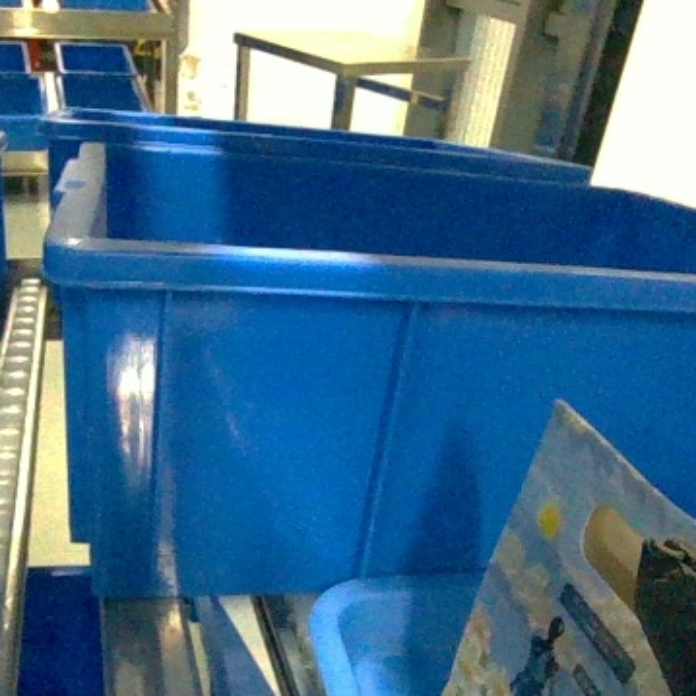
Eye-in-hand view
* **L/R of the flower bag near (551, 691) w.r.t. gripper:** Right
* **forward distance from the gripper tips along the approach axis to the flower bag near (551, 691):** 9 cm
